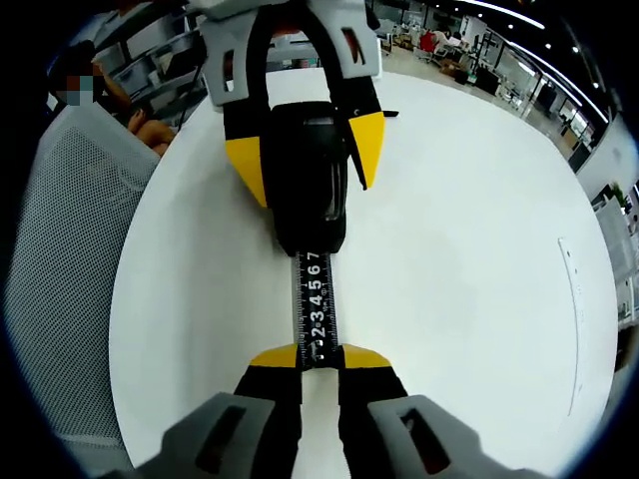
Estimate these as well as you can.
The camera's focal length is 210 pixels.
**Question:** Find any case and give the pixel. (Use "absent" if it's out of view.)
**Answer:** x=311, y=170

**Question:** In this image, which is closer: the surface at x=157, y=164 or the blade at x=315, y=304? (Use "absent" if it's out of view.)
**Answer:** the blade at x=315, y=304

